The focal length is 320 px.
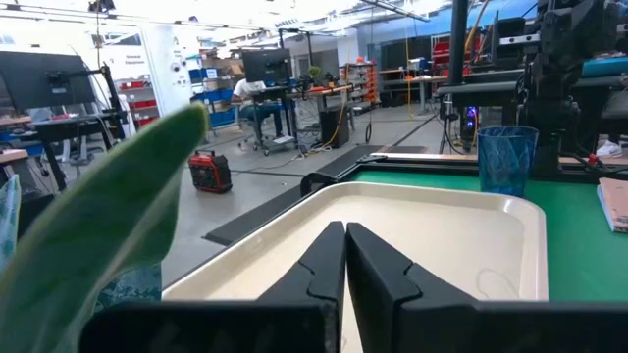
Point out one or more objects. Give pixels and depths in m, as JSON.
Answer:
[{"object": "cup", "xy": [505, 159], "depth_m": 0.496}, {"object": "tray", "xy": [442, 221], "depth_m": 0.482}]

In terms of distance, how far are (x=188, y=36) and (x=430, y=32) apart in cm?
447.8

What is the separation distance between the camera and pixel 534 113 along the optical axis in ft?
1.797

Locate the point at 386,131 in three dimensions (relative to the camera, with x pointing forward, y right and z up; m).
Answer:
(5.156, 1.124, 0.774)

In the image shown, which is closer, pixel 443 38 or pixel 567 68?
pixel 567 68

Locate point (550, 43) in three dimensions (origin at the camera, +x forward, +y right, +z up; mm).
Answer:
(407, 304, 176)

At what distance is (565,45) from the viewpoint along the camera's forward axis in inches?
15.55

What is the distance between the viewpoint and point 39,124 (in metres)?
2.700

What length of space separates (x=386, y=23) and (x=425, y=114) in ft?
6.124

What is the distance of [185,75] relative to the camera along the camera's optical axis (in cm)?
581.8

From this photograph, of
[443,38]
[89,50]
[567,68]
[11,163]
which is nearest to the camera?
[567,68]

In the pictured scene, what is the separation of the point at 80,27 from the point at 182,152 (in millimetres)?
6225

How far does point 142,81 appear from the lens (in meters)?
5.530

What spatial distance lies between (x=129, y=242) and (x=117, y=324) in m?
0.040

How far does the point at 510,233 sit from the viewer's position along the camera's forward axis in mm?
422

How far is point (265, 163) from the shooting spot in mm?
4538

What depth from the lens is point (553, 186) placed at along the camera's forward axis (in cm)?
54.8

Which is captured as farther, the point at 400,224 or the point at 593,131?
the point at 593,131
